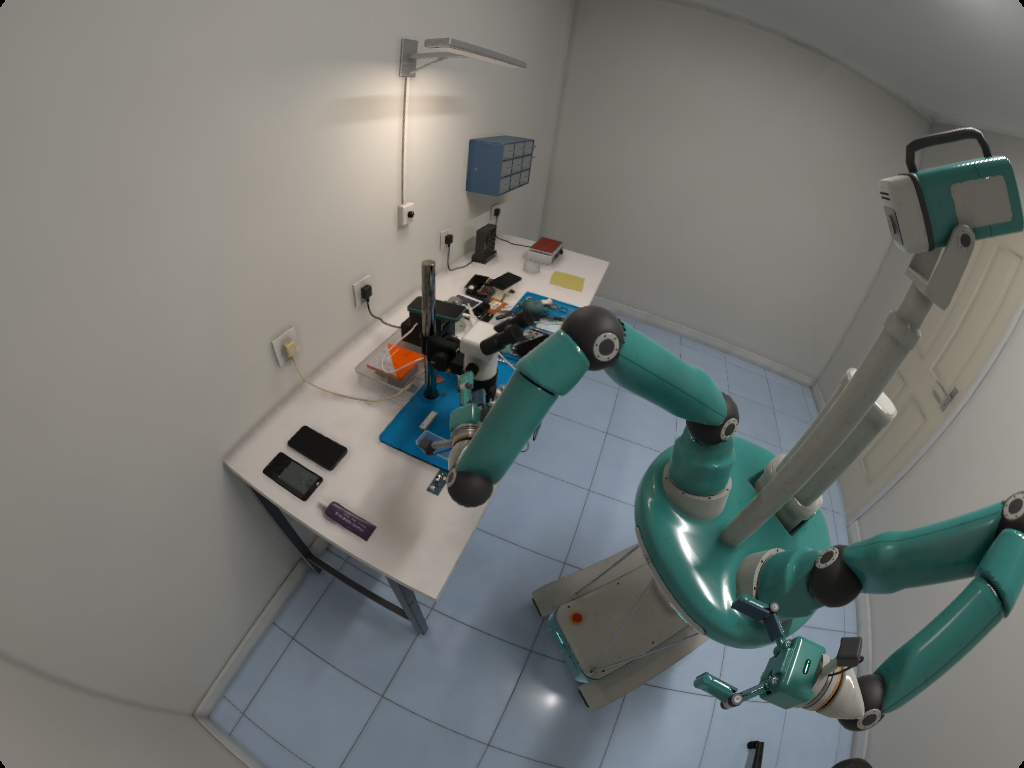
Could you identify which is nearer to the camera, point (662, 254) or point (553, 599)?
point (553, 599)

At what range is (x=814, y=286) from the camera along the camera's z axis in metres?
2.19

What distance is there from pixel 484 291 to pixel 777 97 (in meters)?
2.35

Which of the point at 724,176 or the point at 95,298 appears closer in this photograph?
the point at 95,298

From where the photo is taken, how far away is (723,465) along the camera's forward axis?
0.65 metres

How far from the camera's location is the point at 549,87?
1905 millimetres

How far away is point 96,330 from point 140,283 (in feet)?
0.41

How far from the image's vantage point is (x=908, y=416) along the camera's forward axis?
1.35m

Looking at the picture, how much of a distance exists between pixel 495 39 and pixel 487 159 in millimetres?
586

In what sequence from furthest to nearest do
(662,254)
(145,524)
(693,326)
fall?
(693,326)
(662,254)
(145,524)

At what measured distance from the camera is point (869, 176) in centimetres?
152.3

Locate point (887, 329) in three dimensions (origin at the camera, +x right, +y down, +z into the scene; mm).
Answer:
(478, -69, 317)

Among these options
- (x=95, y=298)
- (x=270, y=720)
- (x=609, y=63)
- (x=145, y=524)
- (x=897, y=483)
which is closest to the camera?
(x=95, y=298)

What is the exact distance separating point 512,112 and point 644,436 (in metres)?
1.89

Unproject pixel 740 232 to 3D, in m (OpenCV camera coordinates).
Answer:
(1.623, -1.076, 2.241)

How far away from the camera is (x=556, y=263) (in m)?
1.82

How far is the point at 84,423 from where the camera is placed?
1.265 ft

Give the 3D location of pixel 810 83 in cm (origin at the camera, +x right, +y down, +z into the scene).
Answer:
(192.7, -194.0, 137.4)

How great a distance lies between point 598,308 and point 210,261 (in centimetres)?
76.8

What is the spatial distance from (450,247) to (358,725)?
1947 millimetres

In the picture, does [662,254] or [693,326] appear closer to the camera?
[662,254]

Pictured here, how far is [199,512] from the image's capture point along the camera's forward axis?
2.366ft

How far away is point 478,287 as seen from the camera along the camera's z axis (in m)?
1.51
